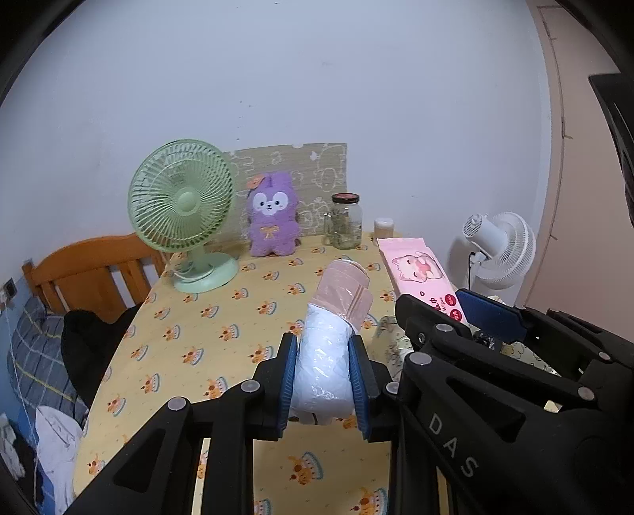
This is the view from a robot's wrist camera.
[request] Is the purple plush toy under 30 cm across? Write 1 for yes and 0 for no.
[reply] 1
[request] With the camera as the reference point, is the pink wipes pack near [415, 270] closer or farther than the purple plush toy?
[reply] closer
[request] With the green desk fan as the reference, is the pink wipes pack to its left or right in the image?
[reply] right
